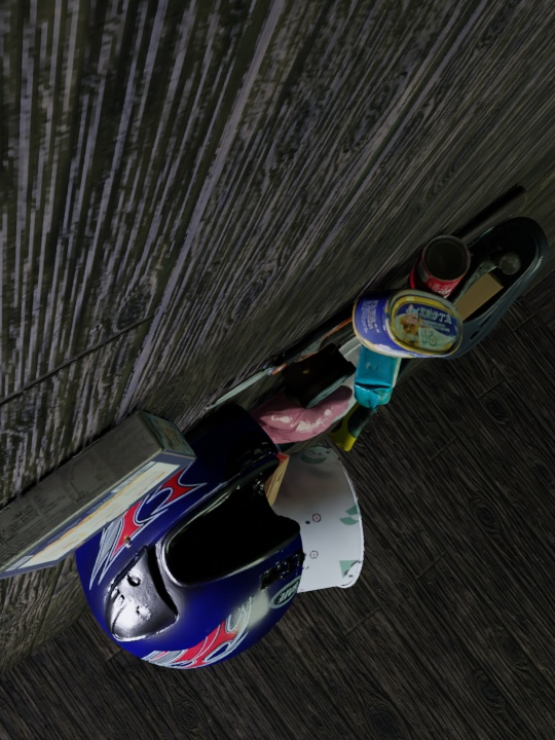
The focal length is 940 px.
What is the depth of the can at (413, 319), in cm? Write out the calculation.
Opposite edges: (352, 323), (462, 324)
Actual size across the line of sight ≈ 12.4 cm
Size in pixels = sqrt((462 - 352)^2 + (324 - 323)^2) = 110 px
Depth = focal length * actual size / size in pixels = 940 * 12.4 / 110 = 106.0 cm
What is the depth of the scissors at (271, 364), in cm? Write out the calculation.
Opposite edges: (206, 410), (350, 310)
Actual size across the line of sight ≈ 19.1 cm
Size in pixels = sqrt((350 - 206)^2 + (410 - 310)^2) = 175 px
Depth = focal length * actual size / size in pixels = 940 * 19.1 / 175 = 102.6 cm
